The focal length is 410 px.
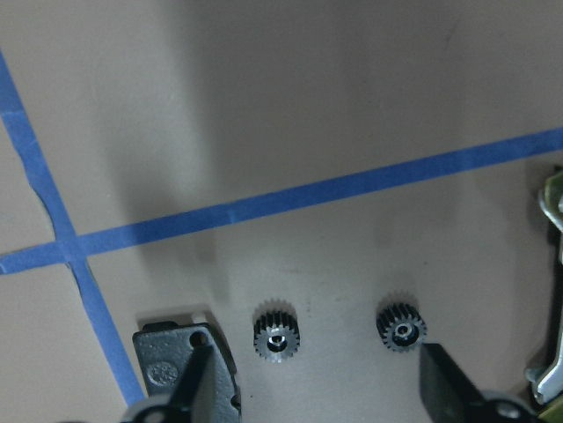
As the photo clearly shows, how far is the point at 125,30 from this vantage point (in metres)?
0.150

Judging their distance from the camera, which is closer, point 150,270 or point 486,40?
point 486,40

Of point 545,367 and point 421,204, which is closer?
point 421,204

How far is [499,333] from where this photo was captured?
8.12 inches

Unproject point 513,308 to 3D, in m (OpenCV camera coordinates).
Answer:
(0.114, 0.047, 0.202)

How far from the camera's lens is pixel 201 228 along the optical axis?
177mm

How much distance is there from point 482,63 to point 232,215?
11.9cm

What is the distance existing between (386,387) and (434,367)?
0.295 ft

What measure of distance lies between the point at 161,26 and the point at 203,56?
1.8cm

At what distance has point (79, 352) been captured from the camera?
19.3 cm

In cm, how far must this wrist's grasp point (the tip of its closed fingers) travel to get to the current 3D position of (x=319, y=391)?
6.2

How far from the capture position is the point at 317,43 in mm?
156

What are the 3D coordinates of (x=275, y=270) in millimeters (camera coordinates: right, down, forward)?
(-4, 26, 186)

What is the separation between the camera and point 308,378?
0.208m

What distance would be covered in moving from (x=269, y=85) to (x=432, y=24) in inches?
2.62

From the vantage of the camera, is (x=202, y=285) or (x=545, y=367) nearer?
(x=202, y=285)

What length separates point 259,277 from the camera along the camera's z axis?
7.36 inches

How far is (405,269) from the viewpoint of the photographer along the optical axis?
0.191 metres

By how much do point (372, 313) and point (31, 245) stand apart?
15.7 centimetres

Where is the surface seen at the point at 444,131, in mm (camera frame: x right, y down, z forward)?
(67, -34, 171)

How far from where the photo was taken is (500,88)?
166mm

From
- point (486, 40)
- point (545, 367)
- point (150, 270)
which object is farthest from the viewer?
point (545, 367)

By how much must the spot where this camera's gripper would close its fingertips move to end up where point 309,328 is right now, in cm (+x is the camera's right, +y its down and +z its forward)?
(0.0, -0.2, 3.8)

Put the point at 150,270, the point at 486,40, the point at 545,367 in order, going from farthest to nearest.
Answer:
the point at 545,367
the point at 150,270
the point at 486,40

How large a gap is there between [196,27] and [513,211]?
155 millimetres

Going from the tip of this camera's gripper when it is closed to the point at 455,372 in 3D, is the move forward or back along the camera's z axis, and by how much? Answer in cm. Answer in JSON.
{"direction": "back", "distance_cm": 3.5}

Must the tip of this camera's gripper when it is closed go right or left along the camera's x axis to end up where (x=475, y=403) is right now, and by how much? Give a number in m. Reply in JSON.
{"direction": "right", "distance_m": 0.039}
